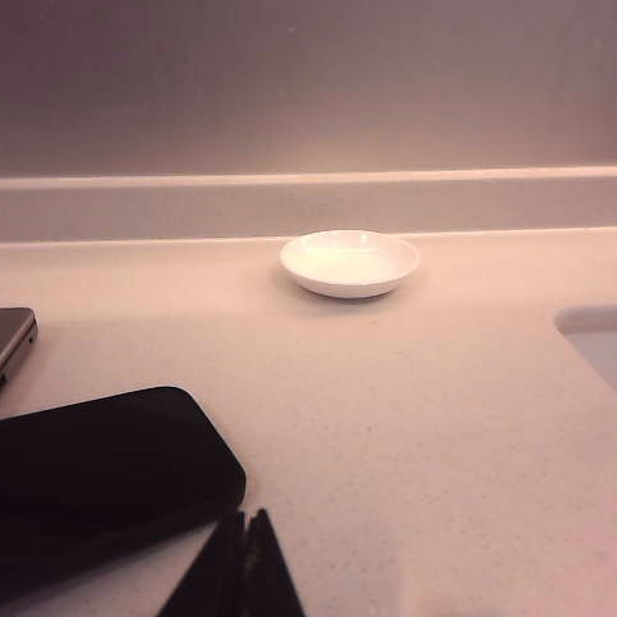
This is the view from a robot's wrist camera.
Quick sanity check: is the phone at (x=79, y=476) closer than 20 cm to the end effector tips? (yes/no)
Yes
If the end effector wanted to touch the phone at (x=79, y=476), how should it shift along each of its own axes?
Left: 8.4 cm, down: 10.1 cm and forward: 10.3 cm
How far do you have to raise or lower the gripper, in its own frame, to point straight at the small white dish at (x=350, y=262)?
Down: 12.7 cm
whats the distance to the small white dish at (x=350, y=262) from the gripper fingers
~36.9 cm
